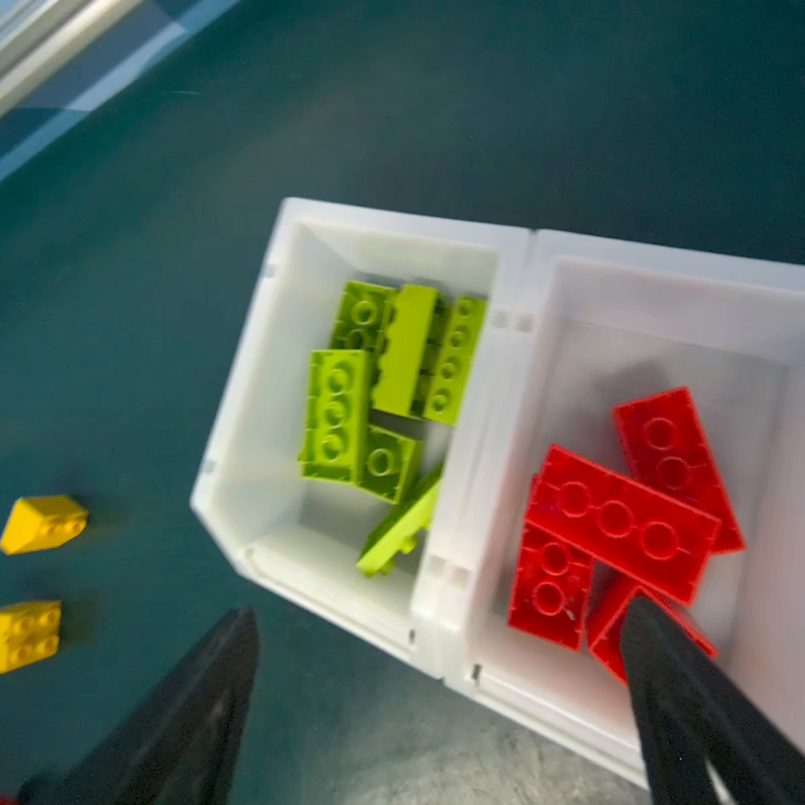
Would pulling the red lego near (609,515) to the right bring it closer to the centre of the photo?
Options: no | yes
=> no
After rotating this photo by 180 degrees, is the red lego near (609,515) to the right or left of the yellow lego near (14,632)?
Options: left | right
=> left
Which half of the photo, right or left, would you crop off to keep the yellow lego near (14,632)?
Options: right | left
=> right
